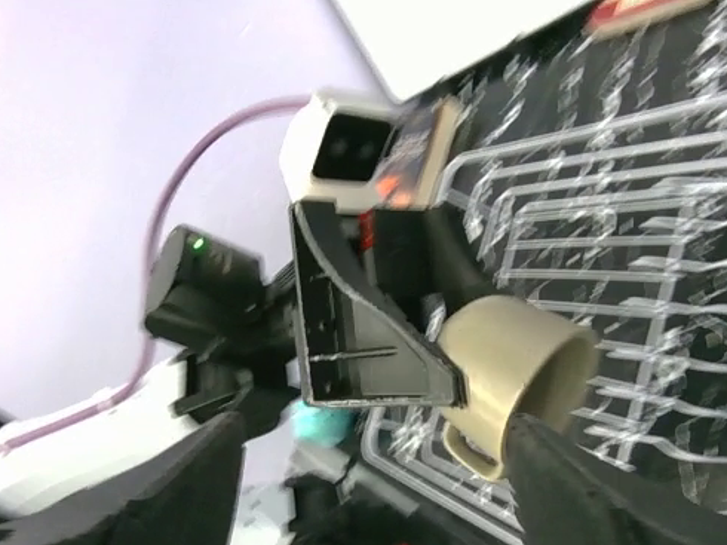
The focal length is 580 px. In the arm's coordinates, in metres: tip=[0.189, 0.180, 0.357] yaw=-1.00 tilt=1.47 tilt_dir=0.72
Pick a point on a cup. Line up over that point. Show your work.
Cup: at (525, 360)
Going straight down, the gripper lands: right of the picture
Offset right in the picture ≈ -0.011 m
Offset up in the picture ≈ 0.048 m
Picture right, in the arm's axes = (cos(yaw), sin(yaw)) = (cos(-1.00), sin(-1.00)) = (0.540, -0.841)
Picture up, in the arm's axes = (-sin(yaw), cos(yaw)) = (0.841, 0.540)
Move = offset right * picture right + offset up * picture up = -0.011 * (0.540, -0.841) + 0.048 * (0.841, 0.540) = (0.034, 0.035) m
Goal = tip + move = (0.189, 0.180) + (0.034, 0.035) = (0.223, 0.215) m
Length of the move = sqrt(0.034^2 + 0.035^2) = 0.049 m
Lined up to begin with (within 0.02 m)? 0.049 >= 0.02, so no
